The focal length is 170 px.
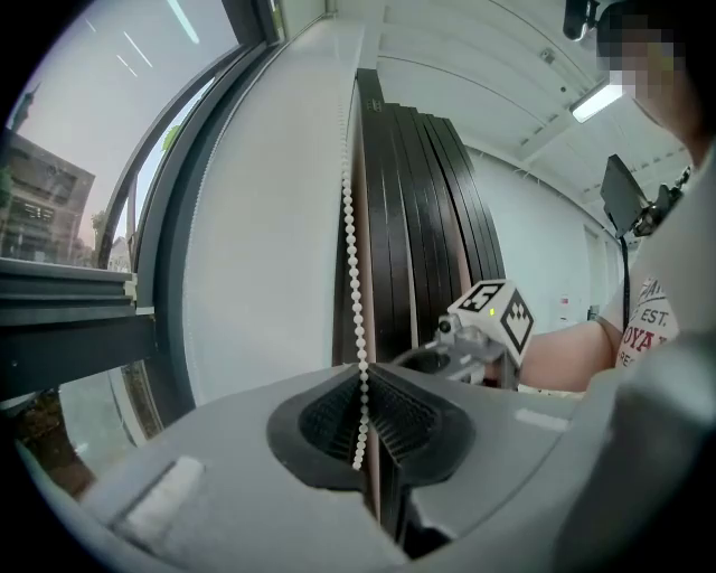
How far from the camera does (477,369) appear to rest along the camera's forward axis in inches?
5.31

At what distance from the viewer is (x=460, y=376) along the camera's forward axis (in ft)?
0.423

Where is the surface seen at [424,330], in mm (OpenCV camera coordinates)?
(149, 107, 365)

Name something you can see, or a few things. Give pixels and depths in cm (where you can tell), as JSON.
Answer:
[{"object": "dark panels", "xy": [414, 225], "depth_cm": 37.8}, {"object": "bead chain", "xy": [355, 281]}]

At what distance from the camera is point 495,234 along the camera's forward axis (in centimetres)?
39.7

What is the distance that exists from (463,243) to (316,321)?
0.402 meters

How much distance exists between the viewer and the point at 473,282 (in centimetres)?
38.3

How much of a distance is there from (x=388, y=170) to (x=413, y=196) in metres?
0.136

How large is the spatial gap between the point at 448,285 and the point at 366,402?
1.165 feet

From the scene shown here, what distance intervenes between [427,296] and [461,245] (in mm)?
168

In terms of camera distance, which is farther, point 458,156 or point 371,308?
point 458,156

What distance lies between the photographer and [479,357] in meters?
0.134

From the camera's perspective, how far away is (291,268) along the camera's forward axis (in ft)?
0.842

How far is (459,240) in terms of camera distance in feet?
1.293

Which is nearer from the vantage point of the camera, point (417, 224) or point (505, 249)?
point (417, 224)

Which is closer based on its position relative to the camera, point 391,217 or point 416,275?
point 391,217

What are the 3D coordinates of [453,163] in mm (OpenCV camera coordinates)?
(284, -363, 406)

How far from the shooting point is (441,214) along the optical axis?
0.388 metres
